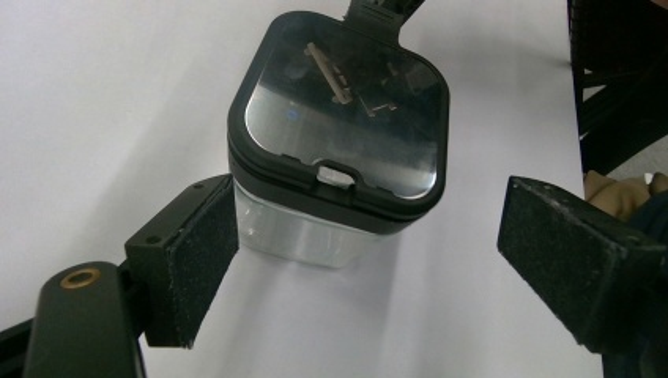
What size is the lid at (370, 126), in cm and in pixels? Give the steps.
Physical span ≈ 7.2 cm
Edges: (248, 76), (443, 157)
Apparent span = √((443 - 248)² + (157 - 76)²) = 211 px
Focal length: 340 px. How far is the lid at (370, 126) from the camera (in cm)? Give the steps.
Distance = focal length × physical span / apparent span = 340 × 7.2 / 211 = 11.6 cm
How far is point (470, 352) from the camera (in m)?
0.19
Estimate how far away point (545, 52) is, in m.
0.32
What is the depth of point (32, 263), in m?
0.15
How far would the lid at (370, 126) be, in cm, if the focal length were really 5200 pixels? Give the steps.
Distance = focal length × physical span / apparent span = 5200 × 7.2 / 211 = 177.4 cm
